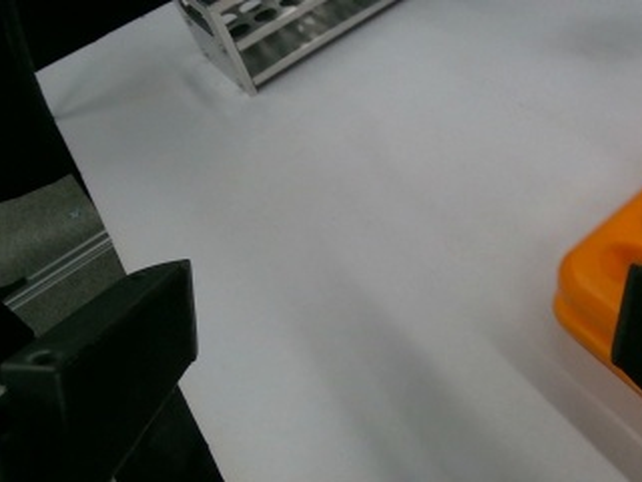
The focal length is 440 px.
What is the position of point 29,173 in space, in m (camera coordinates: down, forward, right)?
(-0.188, 1.287, -0.812)

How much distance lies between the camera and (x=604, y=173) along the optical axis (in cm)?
21.9

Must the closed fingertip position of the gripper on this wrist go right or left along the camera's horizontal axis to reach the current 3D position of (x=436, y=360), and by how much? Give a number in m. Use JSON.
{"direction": "right", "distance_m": 0.033}

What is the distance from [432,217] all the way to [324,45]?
20.9cm

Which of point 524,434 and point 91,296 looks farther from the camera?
point 91,296

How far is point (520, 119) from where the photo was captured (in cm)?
25.8

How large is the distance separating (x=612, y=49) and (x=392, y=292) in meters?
0.225

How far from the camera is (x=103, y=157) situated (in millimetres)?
359

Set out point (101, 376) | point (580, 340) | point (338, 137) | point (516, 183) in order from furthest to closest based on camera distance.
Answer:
point (338, 137)
point (516, 183)
point (580, 340)
point (101, 376)

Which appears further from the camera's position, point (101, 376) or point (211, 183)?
point (211, 183)

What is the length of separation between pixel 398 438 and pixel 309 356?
5.6 centimetres

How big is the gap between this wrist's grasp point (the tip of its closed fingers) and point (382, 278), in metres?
0.114

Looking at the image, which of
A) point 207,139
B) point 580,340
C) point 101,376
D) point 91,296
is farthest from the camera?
point 91,296

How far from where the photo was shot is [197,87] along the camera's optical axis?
381 mm

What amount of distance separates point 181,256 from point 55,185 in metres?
1.530

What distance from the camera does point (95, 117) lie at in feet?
1.305

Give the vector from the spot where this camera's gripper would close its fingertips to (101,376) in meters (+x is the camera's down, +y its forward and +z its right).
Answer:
(0.013, -0.045, -0.050)

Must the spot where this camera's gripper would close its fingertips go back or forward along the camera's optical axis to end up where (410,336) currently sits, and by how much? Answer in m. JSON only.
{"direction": "forward", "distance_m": 0.090}

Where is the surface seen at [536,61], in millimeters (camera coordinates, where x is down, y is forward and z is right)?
(-123, 284, 147)

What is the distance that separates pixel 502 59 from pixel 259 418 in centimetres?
27.6

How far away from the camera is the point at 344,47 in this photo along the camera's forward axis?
1.174 ft

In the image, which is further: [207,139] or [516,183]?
[207,139]

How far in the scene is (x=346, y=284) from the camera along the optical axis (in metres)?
0.228

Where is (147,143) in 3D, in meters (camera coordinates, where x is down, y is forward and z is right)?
(-0.076, 0.353, -0.135)

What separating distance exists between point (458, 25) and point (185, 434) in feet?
1.097

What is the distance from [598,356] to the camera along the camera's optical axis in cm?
16.2

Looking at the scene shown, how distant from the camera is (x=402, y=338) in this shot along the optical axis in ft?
0.663
